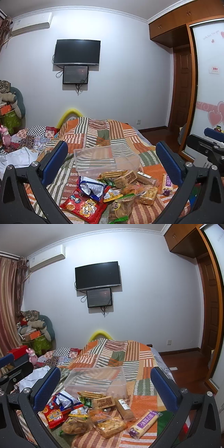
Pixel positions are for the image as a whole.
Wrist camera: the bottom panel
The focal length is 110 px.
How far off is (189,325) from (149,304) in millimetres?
968

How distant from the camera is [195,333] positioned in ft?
5.73

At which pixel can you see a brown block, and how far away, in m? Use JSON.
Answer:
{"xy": [103, 402], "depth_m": 0.307}

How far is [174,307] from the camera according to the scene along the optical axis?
164.3cm

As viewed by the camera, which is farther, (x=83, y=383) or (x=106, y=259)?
(x=106, y=259)

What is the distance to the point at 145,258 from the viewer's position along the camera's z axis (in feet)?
4.70

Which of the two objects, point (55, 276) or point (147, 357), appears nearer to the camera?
point (147, 357)

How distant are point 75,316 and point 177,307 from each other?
1849 millimetres

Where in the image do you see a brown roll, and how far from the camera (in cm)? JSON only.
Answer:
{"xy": [123, 408], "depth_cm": 28.6}

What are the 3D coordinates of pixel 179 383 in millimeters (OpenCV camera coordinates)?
(911, 622, 1103)

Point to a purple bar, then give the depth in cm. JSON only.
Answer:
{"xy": [143, 421], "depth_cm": 22.8}

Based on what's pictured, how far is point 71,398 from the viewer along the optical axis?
0.959ft

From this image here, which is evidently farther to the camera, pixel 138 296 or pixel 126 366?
pixel 138 296

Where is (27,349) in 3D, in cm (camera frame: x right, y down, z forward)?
(-104.8, 16.6, 101.7)

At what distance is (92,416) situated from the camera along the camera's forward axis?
0.24m

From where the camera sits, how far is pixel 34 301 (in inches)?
66.81

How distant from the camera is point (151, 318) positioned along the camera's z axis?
1.72 metres

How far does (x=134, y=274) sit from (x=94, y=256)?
2.532 feet

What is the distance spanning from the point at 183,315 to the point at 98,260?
71.30 inches

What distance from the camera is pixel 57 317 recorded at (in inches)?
69.97
